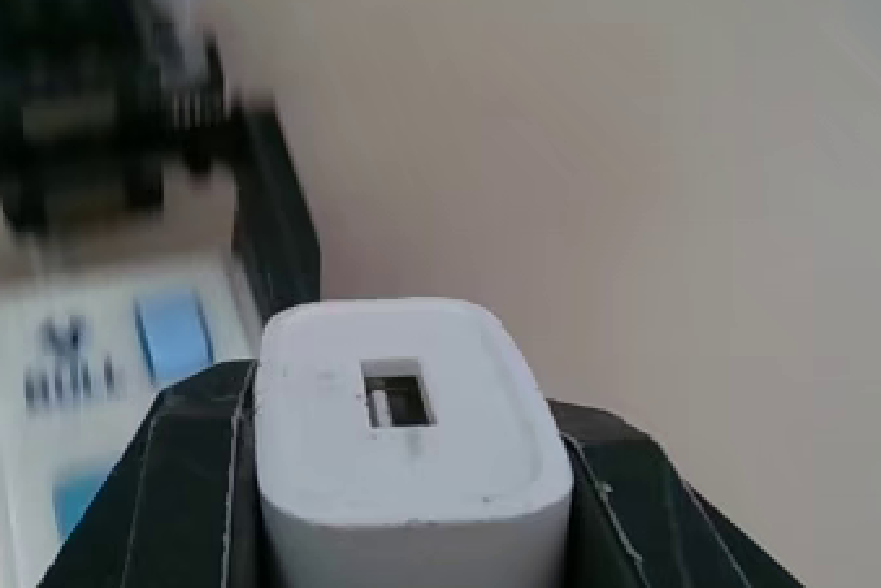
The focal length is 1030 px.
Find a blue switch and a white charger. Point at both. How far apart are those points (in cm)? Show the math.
Blue switch: pixel (167, 316), depth ~ 19.1 cm
White charger: pixel (414, 482), depth ~ 7.1 cm
Difference across the image ~ 3.5 cm
Depth difference = 19.1 - 7.1 = 12.0 cm
Total distance = sqrt(difference across the image**2 + depth difference**2) = sqrt(3.5**2 + 12.0**2) = 12.5 cm
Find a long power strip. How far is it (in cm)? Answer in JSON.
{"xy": [87, 347], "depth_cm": 18.9}
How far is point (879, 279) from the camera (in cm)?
29.3
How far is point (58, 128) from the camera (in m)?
0.203
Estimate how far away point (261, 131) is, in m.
0.219
